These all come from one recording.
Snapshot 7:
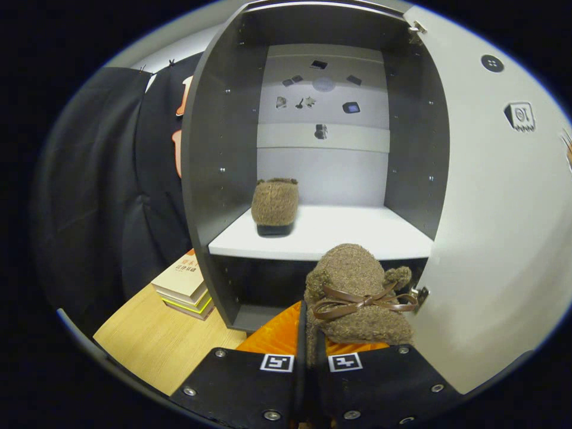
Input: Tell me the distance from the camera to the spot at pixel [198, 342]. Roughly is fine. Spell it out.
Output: thirty-five centimetres
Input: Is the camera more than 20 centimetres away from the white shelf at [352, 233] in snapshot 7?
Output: yes
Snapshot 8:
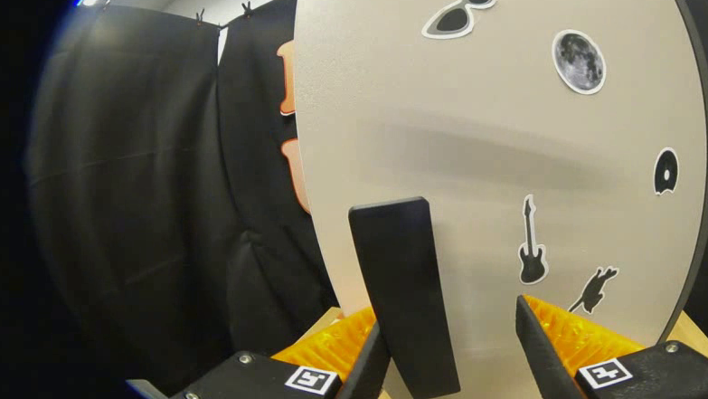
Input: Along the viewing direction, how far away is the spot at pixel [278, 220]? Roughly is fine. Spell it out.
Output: one hundred centimetres
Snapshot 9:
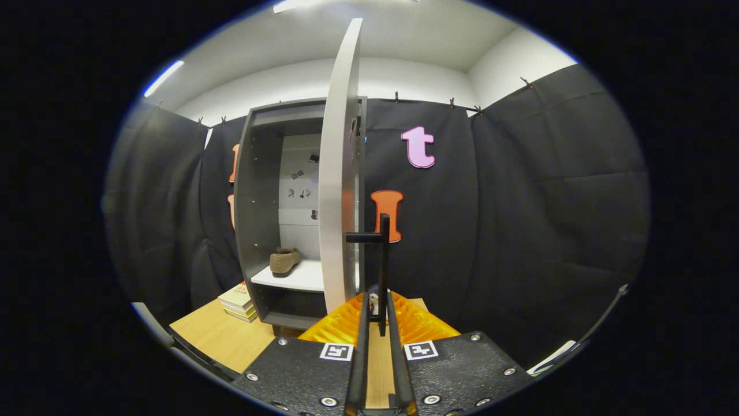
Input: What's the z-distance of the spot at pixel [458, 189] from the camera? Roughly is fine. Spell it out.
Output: sixty-five centimetres
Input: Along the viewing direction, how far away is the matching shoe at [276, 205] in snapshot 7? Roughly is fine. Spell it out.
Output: twenty-seven centimetres
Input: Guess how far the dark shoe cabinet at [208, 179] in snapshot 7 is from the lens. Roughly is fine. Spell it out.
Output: twenty-six centimetres
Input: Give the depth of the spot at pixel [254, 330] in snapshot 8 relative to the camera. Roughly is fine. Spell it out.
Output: one hundred centimetres
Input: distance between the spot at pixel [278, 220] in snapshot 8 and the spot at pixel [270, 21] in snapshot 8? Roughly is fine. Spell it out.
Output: eighty-two centimetres
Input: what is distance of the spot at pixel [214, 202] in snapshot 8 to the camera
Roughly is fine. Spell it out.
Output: ninety-eight centimetres
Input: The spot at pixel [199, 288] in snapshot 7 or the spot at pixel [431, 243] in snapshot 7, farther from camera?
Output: the spot at pixel [199, 288] in snapshot 7
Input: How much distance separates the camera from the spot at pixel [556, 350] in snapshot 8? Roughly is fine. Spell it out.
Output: eight centimetres
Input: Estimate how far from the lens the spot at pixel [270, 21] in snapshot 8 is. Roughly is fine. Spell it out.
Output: eighty-nine centimetres
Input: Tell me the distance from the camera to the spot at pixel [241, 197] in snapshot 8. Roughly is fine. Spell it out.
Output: one hundred two centimetres
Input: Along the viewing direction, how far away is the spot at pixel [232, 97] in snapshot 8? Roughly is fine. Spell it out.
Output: ninety-eight centimetres
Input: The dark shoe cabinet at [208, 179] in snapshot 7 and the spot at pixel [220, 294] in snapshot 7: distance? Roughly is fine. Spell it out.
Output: twenty-one centimetres
